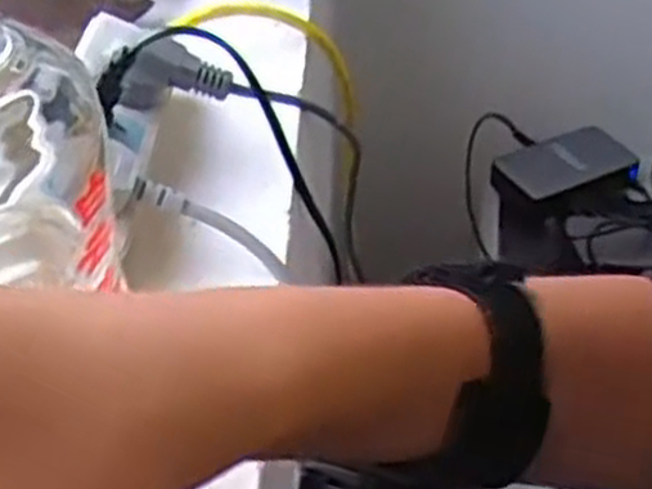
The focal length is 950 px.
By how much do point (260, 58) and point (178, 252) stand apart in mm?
180

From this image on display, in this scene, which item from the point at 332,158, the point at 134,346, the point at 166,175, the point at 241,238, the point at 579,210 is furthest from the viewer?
the point at 579,210

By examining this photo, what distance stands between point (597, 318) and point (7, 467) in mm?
187

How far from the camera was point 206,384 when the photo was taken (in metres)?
0.193

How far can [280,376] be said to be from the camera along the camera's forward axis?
0.208m

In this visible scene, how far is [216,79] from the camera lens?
18.44 inches

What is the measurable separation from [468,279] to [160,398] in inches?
4.08

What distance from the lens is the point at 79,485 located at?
18.0cm

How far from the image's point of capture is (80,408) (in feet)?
0.587

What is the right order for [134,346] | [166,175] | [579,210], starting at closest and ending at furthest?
1. [134,346]
2. [166,175]
3. [579,210]

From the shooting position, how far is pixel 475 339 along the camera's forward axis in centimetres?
25.0

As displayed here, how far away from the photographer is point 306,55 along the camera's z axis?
573 mm

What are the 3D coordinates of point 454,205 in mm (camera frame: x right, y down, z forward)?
(147, -45, 1077)

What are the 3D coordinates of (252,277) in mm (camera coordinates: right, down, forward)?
(-32, 14, 427)

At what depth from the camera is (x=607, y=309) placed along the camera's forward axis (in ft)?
0.980

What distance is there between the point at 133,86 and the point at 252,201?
87 mm

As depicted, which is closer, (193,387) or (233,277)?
(193,387)

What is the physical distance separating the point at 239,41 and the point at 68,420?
0.424 m

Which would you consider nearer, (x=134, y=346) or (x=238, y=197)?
(x=134, y=346)

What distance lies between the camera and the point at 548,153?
86.1 centimetres

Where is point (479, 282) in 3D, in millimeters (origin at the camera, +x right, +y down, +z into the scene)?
(42, 10, 260)

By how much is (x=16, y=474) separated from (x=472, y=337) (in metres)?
0.121

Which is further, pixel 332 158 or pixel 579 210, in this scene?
pixel 579 210
